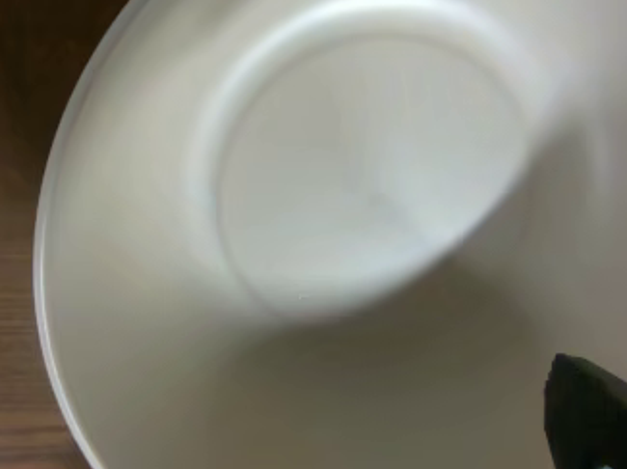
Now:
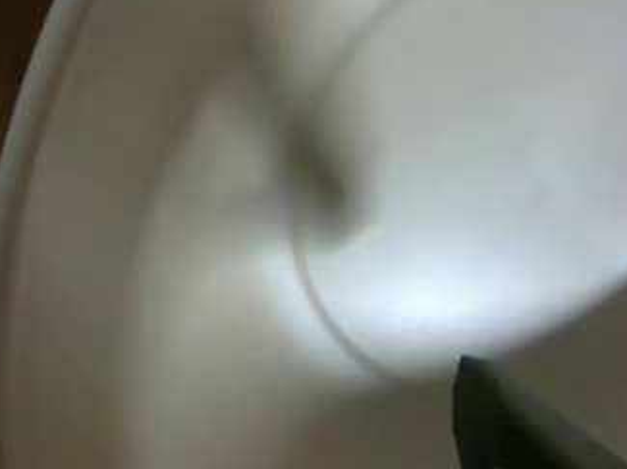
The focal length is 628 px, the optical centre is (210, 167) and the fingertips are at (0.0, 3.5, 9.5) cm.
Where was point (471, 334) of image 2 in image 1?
[341, 292]
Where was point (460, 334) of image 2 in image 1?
[331, 292]
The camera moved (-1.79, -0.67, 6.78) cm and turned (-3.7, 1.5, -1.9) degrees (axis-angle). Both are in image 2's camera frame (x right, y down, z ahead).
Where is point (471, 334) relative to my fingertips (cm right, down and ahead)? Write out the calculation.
Match in image 1: (341, 292)
Lens distortion: small
With the camera's turn undone = (341, 292) rotated by (3.7, -1.5, 1.9) degrees = (319, 254)
Disparity in x = 319 - 471 = -152 px
Pixels from centre = 319 - 210 = 109 px
Depth = (focal length * move right - pixels from centre * move ahead) / disparity = (628 * (-1.79) - 109 * 6.78) / (-152) = (-1124.12 - 739.02) / (-152) = -1863.14 / (-152) = 12.3 cm
Right of the camera = (x - centre x) * depth / focal length = (471 - 210) * 12.3 / 628 = 5.1 cm
Down from the camera = (y - centre y) * depth / focal length = (334 - 167) * 12.3 / 628 = 3.3 cm
From the fingertips = (right, down, depth) - fingertips = (5.1, 3.3, 12.3) - (0.0, 3.5, 9.5) = (5.1, -0.2, 2.8) cm
Is that point where the fingertips would close? no
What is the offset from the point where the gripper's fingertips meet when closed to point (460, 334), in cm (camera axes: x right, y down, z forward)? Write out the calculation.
Match in image 1: (331, 292)
Lens distortion: small
With the camera's turn undone = (331, 292) rotated by (3.7, -1.5, 1.9) degrees = (309, 253)
Disparity in x = 309 - 460 = -151 px
Pixels from centre = 309 - 210 = 99 px
Depth = (focal length * move right - pixels from centre * move ahead) / disparity = (628 * (-1.79) - 99 * 6.78) / (-151) = (-1124.12 - 671.22) / (-151) = -1795.34 / (-151) = 11.9 cm
Right of the camera = (x - centre x) * depth / focal length = (460 - 210) * 11.9 / 628 = 4.7 cm
Down from the camera = (y - centre y) * depth / focal length = (334 - 167) * 11.9 / 628 = 3.2 cm
From the fingertips = (right, down, depth) - fingertips = (4.7, 3.2, 11.9) - (0.0, 3.5, 9.5) = (4.7, -0.3, 2.4) cm
Is that point where the fingertips would close? no
